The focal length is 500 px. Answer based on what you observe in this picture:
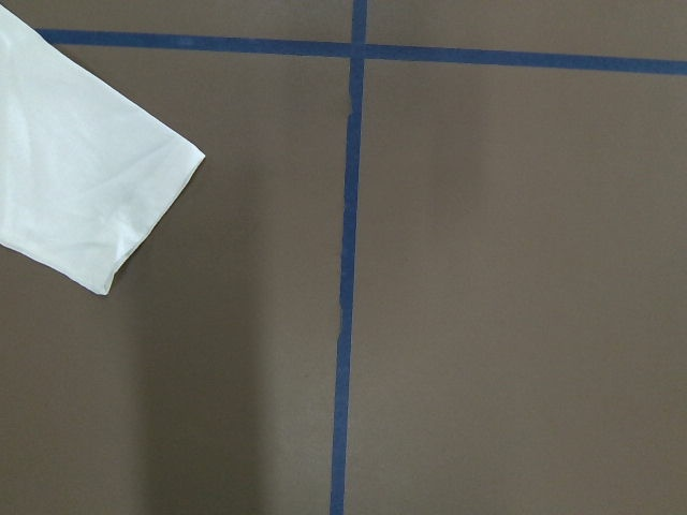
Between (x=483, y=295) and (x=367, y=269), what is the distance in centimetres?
8.5

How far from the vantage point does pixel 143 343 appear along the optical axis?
35.1cm

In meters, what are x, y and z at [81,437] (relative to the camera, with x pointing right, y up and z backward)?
(-0.188, -0.129, -0.352)

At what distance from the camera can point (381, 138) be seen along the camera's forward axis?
349 millimetres

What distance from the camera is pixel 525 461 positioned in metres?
0.360

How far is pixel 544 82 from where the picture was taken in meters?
0.349

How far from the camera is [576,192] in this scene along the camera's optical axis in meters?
0.353

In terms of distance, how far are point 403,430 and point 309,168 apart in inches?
7.83

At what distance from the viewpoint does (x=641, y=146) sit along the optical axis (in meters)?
0.353

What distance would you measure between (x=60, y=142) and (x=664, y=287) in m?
0.440

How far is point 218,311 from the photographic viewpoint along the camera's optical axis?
35.1cm

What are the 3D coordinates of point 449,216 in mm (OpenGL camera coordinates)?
(74, 28, -352)

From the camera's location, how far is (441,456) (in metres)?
0.359

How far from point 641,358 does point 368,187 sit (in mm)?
233

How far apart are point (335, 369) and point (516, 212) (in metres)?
0.171

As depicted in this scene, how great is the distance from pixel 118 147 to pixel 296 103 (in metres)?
0.127

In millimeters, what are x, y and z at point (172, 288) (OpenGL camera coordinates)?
(-122, -23, -350)

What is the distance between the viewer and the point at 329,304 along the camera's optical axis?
1.157ft
